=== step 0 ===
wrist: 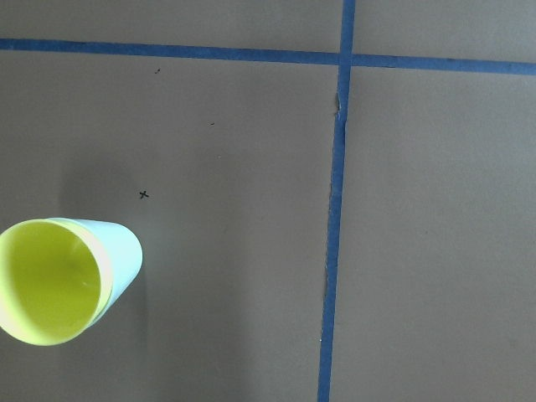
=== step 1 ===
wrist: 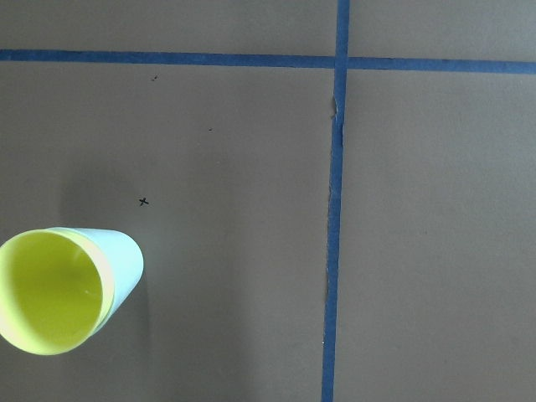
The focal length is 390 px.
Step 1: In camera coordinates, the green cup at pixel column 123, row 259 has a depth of 11 inches.
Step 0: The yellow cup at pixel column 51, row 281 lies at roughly 12 inches from the camera.
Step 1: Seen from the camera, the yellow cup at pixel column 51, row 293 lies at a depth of 12 inches.
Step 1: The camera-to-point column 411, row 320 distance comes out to 13 inches.
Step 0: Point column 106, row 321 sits 13 inches from the camera.
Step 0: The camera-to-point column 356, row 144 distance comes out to 13 inches.
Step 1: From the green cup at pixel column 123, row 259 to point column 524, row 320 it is 13 inches.
